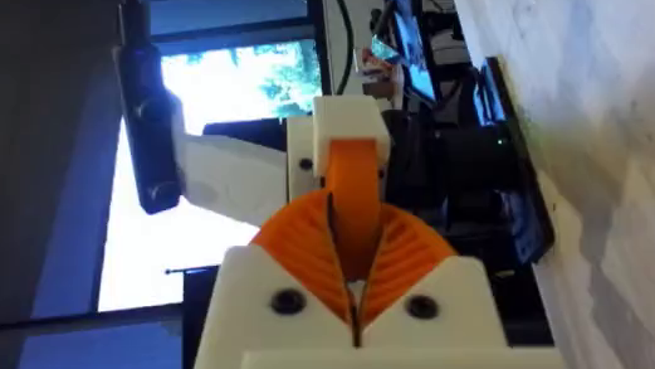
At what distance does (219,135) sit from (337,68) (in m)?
2.367

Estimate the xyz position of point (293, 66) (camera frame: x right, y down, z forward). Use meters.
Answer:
(-0.206, -0.723, 2.798)

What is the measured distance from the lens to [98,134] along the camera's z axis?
8.378ft

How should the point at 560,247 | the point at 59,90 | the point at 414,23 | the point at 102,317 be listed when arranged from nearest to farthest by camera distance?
the point at 560,247 → the point at 414,23 → the point at 102,317 → the point at 59,90

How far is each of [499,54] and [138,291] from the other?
227.1 cm

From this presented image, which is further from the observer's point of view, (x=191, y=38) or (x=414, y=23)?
(x=191, y=38)

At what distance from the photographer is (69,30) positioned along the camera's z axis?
107.82 inches

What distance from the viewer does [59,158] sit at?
2.529m

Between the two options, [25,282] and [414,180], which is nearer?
[414,180]

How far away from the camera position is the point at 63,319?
228.7cm

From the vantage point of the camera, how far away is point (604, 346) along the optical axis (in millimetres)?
315

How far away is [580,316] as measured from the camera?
34.5cm

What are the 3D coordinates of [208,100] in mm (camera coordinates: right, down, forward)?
(-740, -525, 2873)

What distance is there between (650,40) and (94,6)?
313.8 cm

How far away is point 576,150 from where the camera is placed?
314 millimetres

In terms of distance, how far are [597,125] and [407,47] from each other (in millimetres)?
692

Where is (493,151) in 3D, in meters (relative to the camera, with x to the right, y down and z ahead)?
(0.149, -0.029, 0.405)

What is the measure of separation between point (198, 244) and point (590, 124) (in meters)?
2.237

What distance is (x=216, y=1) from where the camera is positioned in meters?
2.770

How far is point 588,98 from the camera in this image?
287mm

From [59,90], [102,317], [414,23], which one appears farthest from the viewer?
[59,90]

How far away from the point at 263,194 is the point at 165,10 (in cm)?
287.7
